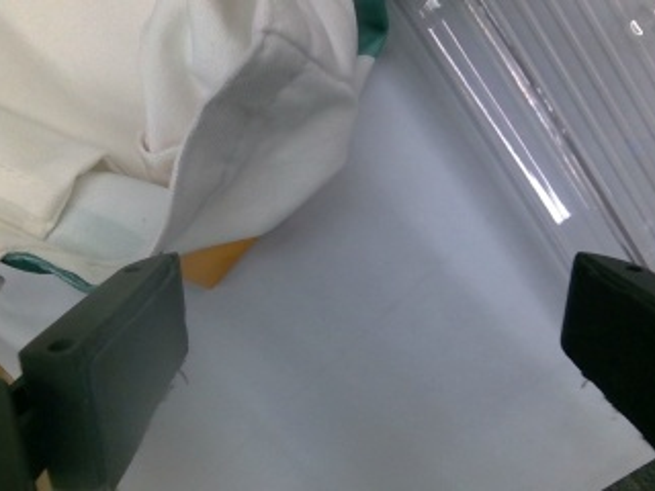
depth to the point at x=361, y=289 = 8.7 in
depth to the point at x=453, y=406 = 9.1 in
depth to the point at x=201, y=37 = 5.8 in
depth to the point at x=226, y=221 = 6.2 in
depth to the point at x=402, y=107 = 7.8 in
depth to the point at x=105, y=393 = 2.6 in
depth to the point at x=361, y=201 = 8.3 in
